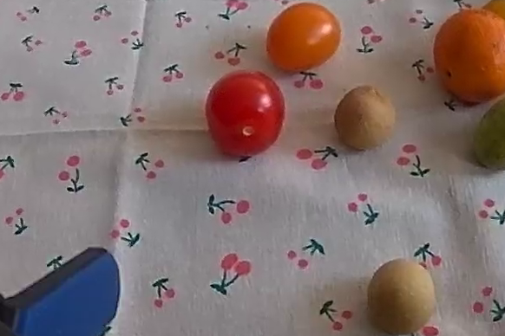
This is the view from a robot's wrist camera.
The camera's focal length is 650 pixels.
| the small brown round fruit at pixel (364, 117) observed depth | 28 centimetres. |
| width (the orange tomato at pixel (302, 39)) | 4 centimetres. |
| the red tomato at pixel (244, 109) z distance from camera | 27 centimetres. |
